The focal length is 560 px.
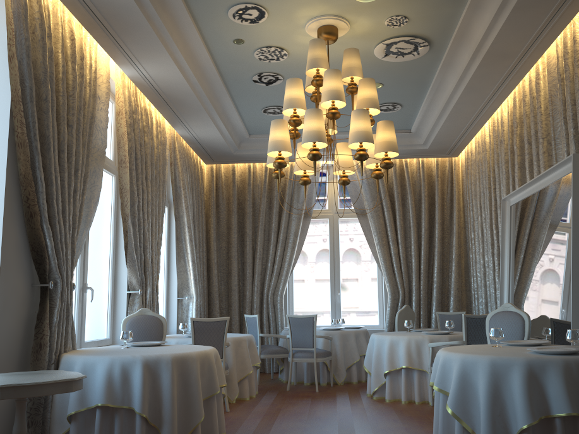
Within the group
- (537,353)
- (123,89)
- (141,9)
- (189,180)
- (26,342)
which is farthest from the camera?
(189,180)

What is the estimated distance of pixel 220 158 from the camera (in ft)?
35.4

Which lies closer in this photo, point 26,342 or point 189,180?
point 26,342

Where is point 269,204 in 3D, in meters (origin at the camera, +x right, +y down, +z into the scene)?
(-0.40, -0.24, 11.14)

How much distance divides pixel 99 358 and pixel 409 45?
16.0ft

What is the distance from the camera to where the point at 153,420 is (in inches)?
185

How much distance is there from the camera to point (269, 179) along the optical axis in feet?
36.9

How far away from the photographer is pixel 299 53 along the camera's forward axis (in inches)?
273

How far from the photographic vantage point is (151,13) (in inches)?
221

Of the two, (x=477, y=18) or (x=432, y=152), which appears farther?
(x=432, y=152)

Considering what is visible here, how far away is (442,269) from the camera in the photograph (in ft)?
35.2

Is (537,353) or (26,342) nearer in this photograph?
(537,353)

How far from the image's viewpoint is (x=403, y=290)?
10.4 meters

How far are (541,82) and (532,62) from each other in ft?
1.06

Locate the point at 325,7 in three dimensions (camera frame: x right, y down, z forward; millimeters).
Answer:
(377, -2197, 5889)

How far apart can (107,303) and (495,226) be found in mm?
5830

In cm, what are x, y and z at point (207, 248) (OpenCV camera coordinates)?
(-160, 61, 1091)

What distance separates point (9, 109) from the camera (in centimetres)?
477

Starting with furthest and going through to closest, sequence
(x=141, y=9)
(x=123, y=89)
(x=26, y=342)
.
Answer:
1. (x=123, y=89)
2. (x=141, y=9)
3. (x=26, y=342)

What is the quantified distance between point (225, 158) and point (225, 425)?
5949mm

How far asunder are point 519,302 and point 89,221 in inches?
199

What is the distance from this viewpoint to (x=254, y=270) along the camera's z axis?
10.8m

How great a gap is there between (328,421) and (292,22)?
4.36 meters
